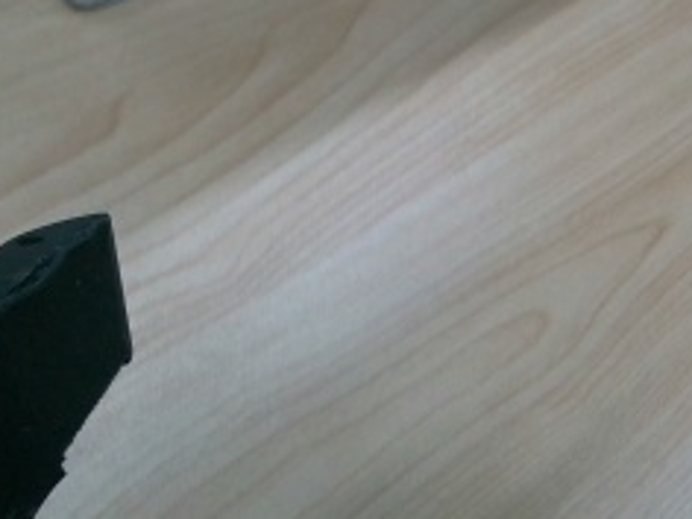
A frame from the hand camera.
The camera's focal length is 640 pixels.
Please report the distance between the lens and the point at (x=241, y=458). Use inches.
approx. 5.7in
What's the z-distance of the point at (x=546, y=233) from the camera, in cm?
approx. 17.5cm
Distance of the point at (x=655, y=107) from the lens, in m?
approx. 0.201m
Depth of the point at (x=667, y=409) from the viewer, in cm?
approx. 14.8cm
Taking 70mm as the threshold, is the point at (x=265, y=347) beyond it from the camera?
yes
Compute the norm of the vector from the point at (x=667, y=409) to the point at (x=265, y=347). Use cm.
approx. 9.8cm
